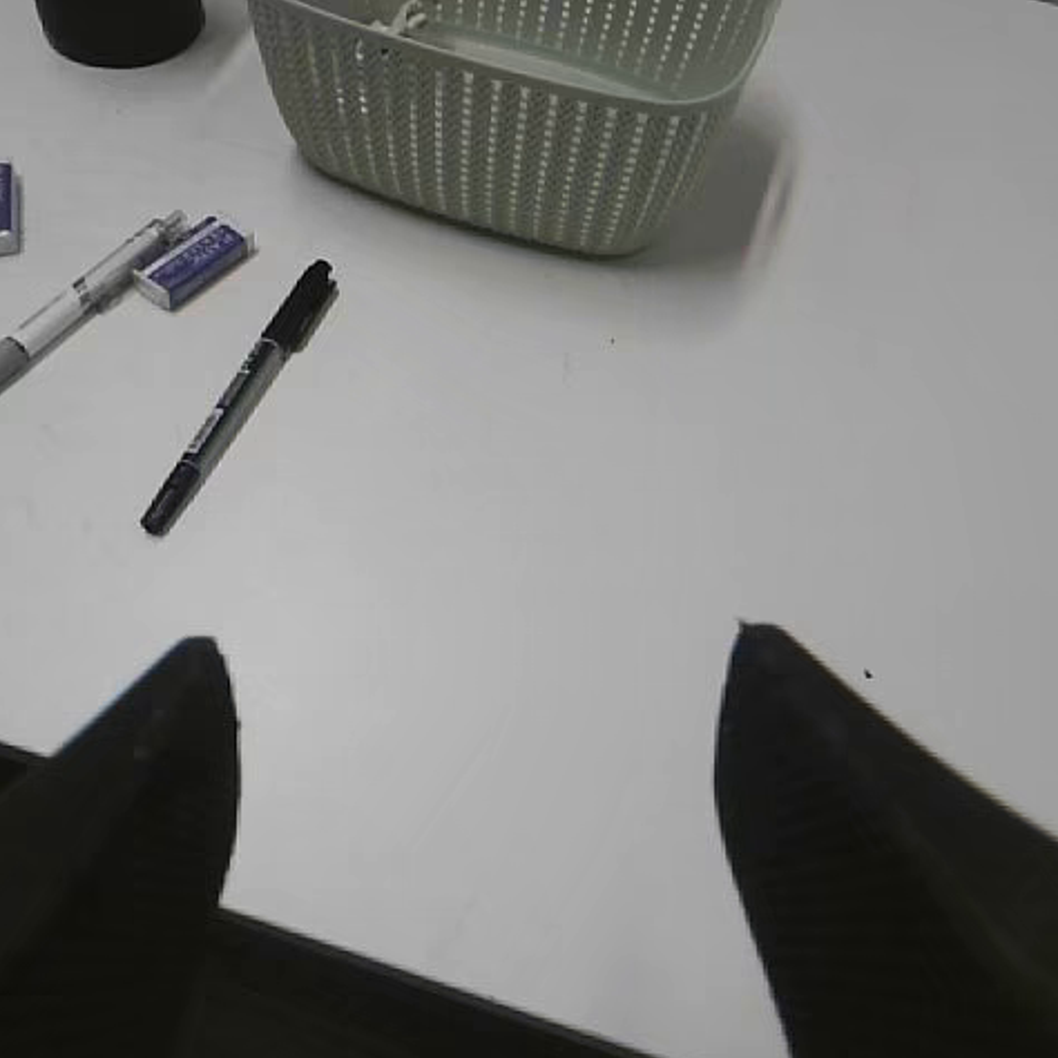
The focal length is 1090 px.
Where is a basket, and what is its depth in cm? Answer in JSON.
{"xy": [552, 119], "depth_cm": 39.9}
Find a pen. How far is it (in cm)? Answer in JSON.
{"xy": [291, 329], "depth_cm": 42.1}
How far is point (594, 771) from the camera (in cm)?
33.7
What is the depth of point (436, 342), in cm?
43.2
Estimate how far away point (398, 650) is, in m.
0.356
